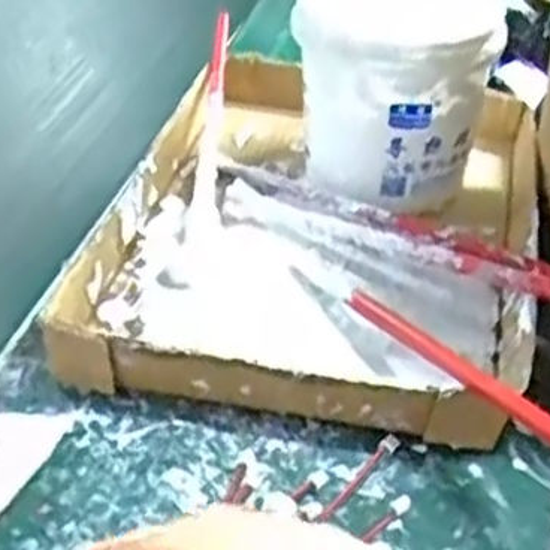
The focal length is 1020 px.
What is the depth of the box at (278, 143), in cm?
60.2
